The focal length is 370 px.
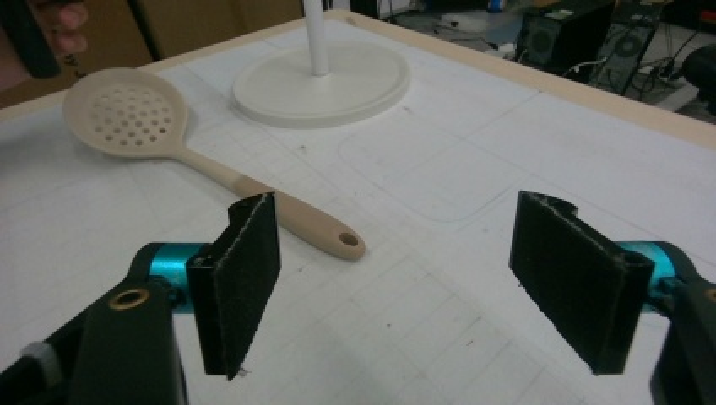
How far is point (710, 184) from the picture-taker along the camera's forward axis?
26.6 cm

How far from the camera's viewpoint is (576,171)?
28.9 centimetres

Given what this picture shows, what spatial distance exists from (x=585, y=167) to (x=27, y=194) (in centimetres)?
47.4

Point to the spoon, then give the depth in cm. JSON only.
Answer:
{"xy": [127, 115], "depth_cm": 35.6}

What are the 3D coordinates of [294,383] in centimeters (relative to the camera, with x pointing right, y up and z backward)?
(-3.1, -9.2, -18.5)

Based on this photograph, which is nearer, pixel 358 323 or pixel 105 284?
pixel 358 323

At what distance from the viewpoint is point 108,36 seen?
134.3cm

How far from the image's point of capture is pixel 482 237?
0.246 metres

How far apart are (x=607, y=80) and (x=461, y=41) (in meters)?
0.865

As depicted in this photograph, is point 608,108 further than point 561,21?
No

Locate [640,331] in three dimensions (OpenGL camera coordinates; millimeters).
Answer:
(149, -67, -190)

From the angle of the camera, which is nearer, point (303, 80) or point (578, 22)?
point (303, 80)

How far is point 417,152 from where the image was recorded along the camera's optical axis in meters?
0.324

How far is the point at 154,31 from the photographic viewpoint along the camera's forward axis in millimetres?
1405

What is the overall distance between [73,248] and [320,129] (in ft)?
0.738

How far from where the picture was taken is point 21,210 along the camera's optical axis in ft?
1.002

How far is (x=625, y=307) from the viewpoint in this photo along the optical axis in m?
0.065

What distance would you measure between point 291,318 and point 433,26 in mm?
2438
